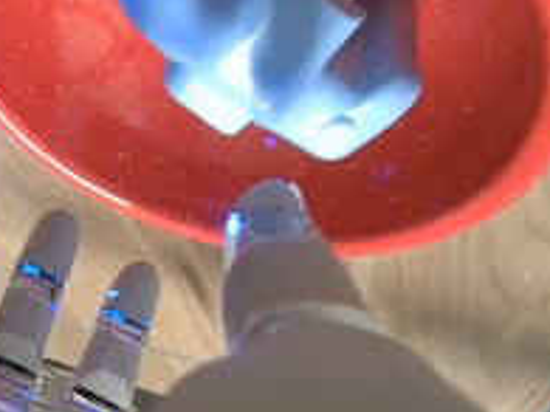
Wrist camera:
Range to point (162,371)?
Roughly 68.8 cm
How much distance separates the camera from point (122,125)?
Roughly 22.9 cm
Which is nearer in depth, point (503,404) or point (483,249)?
Point (483,249)
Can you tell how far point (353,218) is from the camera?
Roughly 22.2 cm
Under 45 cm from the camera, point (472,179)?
Yes
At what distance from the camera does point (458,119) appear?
Roughly 19.7 cm
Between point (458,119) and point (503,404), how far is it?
Roughly 33.0 cm
